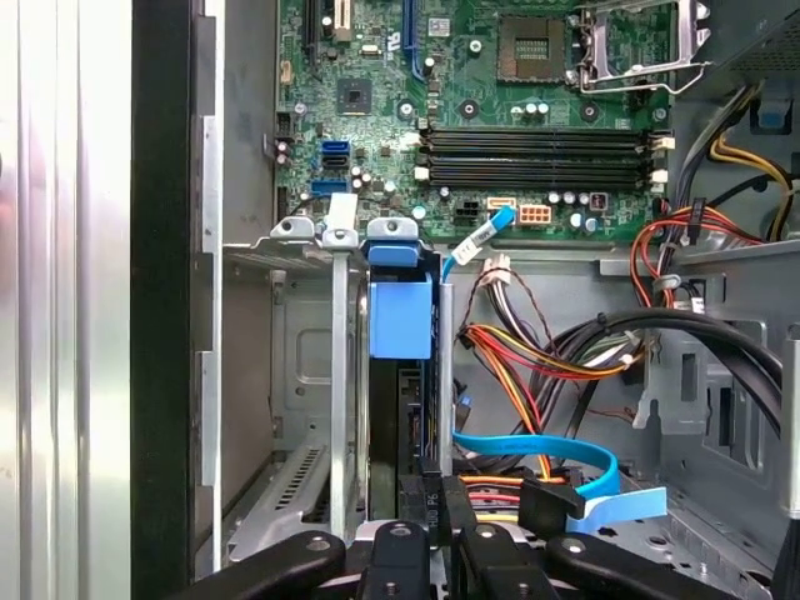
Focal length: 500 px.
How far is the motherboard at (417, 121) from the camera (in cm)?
30.9
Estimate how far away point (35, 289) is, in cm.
32.8
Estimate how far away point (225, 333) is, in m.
0.235
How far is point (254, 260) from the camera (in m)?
0.241
